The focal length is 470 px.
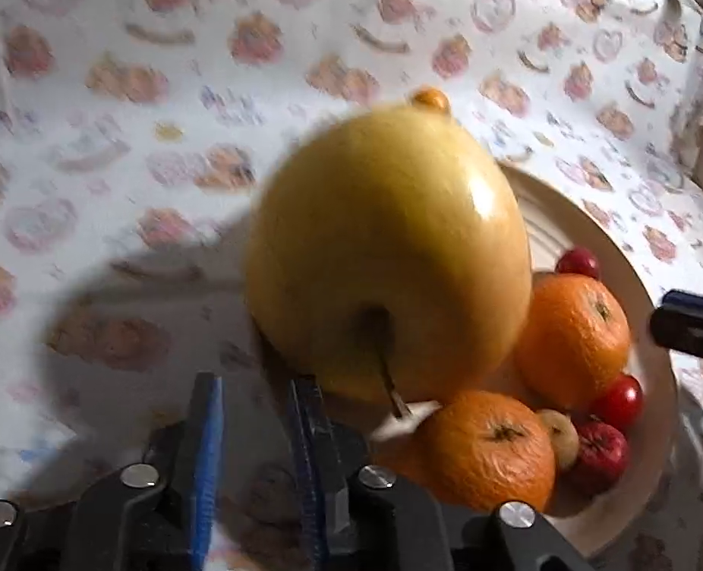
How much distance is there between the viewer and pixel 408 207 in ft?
0.350

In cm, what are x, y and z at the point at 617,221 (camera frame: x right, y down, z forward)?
(18.7, -4.1, 28.4)

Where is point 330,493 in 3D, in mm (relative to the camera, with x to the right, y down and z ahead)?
(-2, 36, 76)

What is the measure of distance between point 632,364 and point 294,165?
18.8 centimetres

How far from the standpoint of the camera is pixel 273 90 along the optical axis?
0.265 meters

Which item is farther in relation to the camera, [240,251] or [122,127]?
[122,127]

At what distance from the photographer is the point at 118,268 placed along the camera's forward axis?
0.176 meters

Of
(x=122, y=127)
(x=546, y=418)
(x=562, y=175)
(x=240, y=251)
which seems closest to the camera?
(x=546, y=418)

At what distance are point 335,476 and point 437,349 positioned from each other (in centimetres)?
5.2

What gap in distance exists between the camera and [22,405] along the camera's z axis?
0.132 m

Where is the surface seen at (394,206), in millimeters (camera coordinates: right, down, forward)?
(10, -18, 107)

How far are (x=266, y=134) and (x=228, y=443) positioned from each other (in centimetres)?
17.3

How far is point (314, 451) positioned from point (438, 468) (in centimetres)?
5.0

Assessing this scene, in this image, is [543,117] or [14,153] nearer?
[14,153]

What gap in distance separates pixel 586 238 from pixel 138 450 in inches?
9.13

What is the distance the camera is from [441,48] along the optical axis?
0.906ft

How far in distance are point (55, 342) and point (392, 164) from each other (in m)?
0.137

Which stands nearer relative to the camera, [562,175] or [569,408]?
[569,408]

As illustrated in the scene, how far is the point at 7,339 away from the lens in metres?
0.143

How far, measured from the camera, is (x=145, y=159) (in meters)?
0.218

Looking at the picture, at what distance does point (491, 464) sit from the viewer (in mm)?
117

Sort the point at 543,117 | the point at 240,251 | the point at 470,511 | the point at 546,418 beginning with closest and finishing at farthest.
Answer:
the point at 470,511
the point at 546,418
the point at 240,251
the point at 543,117

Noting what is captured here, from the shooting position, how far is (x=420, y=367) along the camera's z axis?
0.128m
